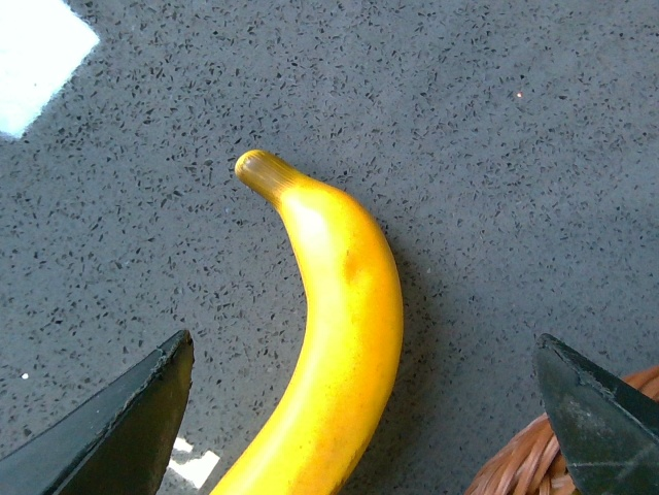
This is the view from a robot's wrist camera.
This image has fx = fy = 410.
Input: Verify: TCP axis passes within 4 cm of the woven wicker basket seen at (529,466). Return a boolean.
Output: false
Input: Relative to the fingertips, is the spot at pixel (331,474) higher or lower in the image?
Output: lower
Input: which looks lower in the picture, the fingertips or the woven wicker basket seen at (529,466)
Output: the woven wicker basket seen at (529,466)
